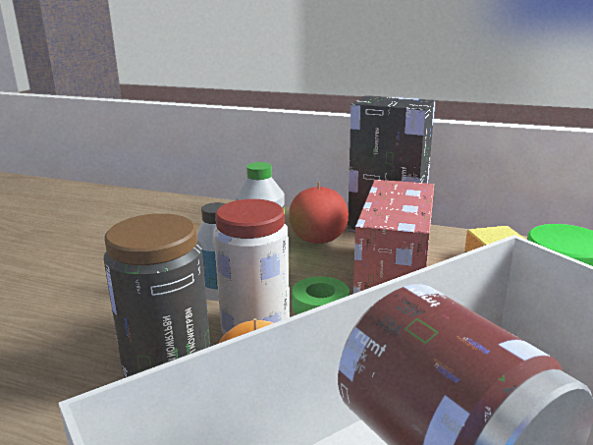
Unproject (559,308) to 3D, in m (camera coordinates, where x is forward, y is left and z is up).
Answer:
(0.460, -0.217, -0.072)

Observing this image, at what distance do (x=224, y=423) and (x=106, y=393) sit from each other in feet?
0.293

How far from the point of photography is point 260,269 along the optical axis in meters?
0.502

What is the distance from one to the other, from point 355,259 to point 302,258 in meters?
0.140

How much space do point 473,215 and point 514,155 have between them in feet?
0.391

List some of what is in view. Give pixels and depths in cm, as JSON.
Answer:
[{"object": "jar", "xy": [251, 262], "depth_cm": 49.7}, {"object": "box", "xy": [387, 145], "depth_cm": 71.8}]

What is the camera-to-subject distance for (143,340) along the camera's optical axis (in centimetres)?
45.6

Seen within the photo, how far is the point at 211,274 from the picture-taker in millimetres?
607

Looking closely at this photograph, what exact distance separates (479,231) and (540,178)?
9.72 inches

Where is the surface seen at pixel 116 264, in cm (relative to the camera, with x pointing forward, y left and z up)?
(44.0, 14.3, -3.4)

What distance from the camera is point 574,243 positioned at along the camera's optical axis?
19.71 inches

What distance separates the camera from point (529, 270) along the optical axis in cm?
47.6

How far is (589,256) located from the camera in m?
0.479

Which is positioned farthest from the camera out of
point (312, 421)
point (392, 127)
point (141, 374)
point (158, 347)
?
point (392, 127)

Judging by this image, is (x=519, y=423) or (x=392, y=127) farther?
(x=392, y=127)

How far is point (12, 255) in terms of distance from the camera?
0.728 m

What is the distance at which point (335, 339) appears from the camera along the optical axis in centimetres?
39.6

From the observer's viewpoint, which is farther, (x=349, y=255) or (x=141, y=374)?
(x=349, y=255)
